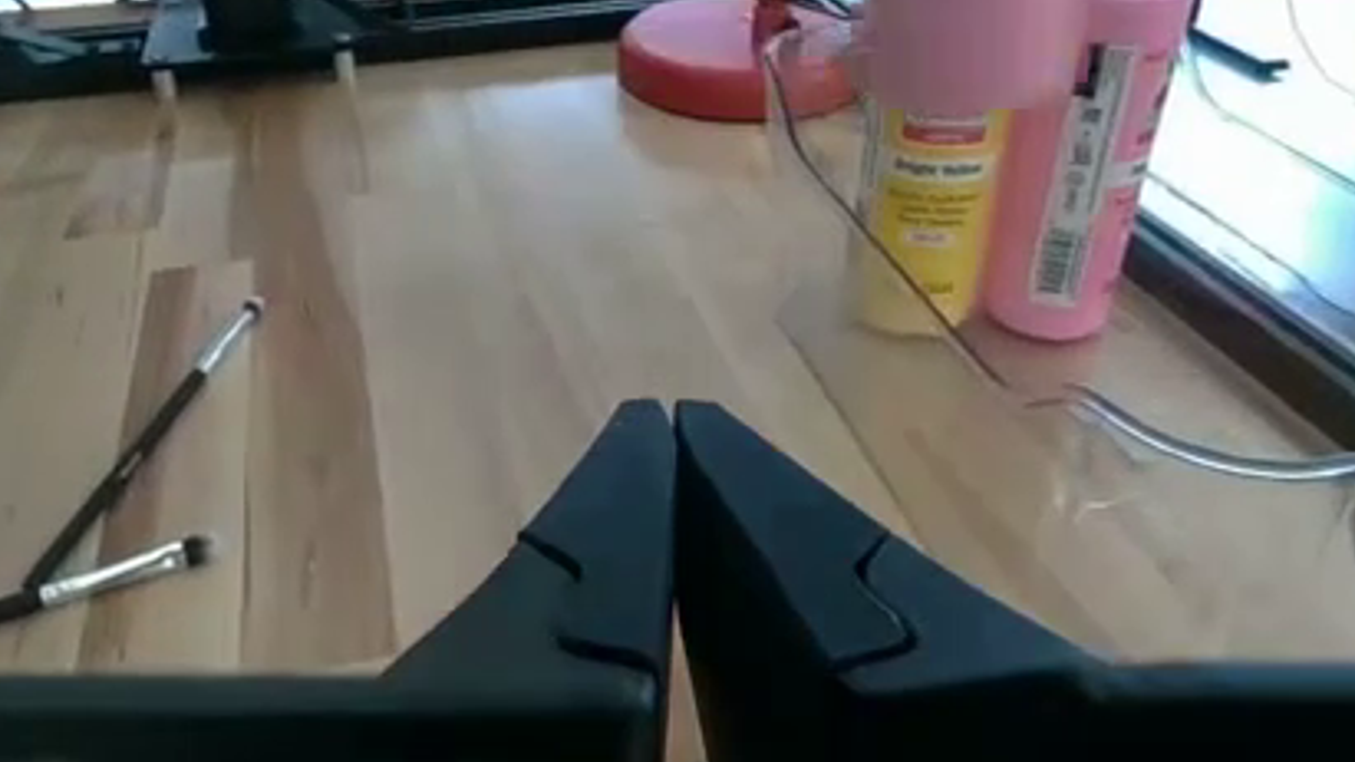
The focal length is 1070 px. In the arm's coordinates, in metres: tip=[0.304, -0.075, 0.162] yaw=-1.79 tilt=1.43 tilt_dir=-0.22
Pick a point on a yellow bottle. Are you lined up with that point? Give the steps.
Yellow bottle: at (934, 212)
Going straight down, the gripper lands: below the image
Error right in the image: about 0.114 m
Error up in the image: about 0.261 m
Image right, in the arm's axes = (cos(yaw), sin(yaw)) = (cos(-1.79), sin(-1.79)) = (-0.217, -0.976)
Image up, in the arm's axes = (-sin(yaw), cos(yaw)) = (0.976, -0.217)
Move = error right * image right + error up * image up = 0.114 * (-0.217, -0.976) + 0.261 * (0.976, -0.217) = (0.230, -0.168) m
Goal = tip + move = (0.304, -0.075) + (0.230, -0.168) = (0.534, -0.243) m
Distance to move = sqrt(0.230^2 + (-0.168)^2) = 0.285 m
Lined up (within 0.02 m)? 0.285 >= 0.02, so no
